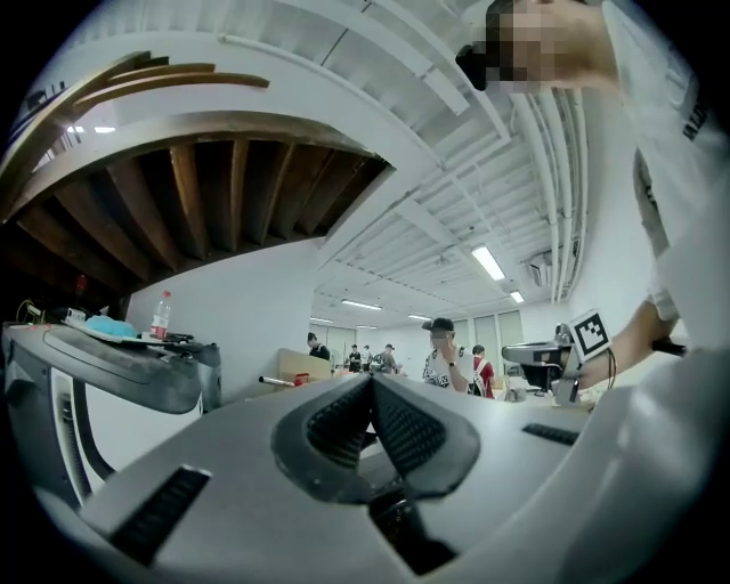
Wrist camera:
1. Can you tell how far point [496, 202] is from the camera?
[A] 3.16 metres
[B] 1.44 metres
B
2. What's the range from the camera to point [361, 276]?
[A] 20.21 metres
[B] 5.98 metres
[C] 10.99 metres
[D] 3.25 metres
D
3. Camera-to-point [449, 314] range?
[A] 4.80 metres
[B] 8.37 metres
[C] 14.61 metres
A
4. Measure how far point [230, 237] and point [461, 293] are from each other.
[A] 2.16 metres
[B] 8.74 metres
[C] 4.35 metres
C
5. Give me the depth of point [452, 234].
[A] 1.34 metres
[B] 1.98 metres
B
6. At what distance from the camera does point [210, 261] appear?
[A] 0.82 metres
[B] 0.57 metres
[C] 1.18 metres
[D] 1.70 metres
C
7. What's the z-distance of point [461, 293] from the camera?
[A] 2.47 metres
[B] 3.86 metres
B
